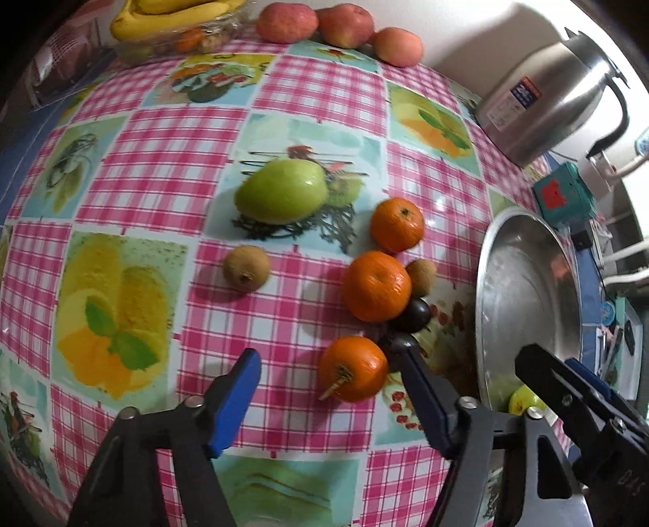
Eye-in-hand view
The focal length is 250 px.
[request] bigger irl: the kiwi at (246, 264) or the green fruit at (287, 191)?
[reply] green fruit
[request] Could you check if the orange at (377, 286) is to the left or right of the kiwi in this image?
[reply] right
[request] Is the orange at (377, 286) wider than what fits between fingers that open to 20 millimetres?
[reply] yes
[request] where is the green fruit at (287, 191) relative to the orange at (377, 286) in camera left/right, up/down, forward/back terms? Use millimeters. Positive means left and down and forward.
[reply] (48, -51, -1)
